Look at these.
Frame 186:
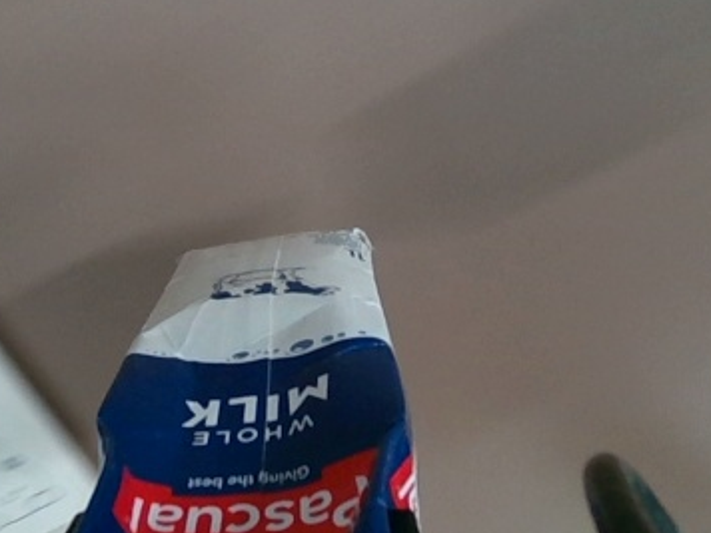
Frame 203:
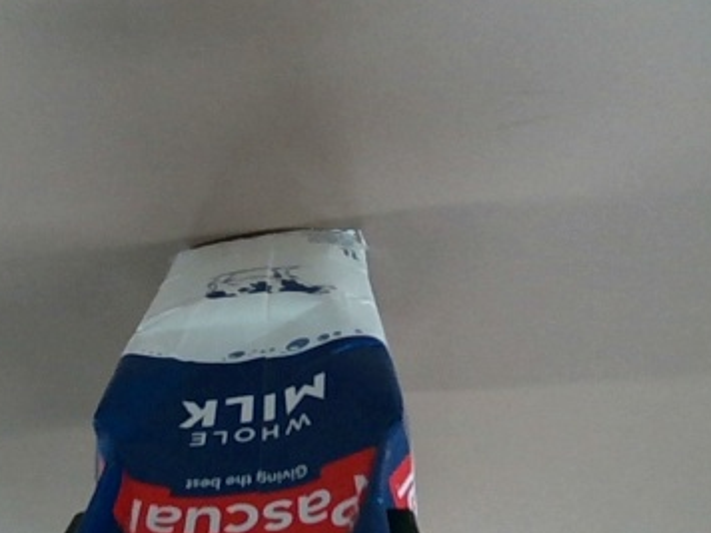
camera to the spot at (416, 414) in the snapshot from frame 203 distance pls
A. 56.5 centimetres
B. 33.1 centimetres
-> B.
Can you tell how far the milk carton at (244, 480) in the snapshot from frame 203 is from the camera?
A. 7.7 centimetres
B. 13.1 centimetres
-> B.
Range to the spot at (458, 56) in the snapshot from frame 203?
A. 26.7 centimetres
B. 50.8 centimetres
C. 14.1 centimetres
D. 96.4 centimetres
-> A.
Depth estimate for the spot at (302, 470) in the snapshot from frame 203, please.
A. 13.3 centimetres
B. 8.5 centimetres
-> A.
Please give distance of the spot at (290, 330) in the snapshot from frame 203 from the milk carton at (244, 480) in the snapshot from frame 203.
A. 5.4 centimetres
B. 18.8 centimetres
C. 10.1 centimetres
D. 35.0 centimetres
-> A.
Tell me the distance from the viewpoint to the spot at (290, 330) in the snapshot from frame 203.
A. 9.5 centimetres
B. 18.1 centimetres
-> B.
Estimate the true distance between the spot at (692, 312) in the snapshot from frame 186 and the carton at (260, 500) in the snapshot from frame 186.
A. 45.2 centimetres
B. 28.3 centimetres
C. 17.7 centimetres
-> A.
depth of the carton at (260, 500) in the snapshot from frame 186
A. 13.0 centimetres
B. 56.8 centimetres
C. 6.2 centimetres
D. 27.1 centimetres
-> A.
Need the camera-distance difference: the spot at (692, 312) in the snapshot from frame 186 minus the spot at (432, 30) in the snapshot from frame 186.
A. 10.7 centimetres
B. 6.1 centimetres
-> A.
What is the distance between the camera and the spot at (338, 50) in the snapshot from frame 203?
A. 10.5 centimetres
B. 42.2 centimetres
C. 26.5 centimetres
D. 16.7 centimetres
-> C.
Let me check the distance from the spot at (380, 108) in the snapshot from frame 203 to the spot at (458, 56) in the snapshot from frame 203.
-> 3.2 centimetres
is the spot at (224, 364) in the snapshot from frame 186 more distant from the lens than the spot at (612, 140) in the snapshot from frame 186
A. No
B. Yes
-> A.
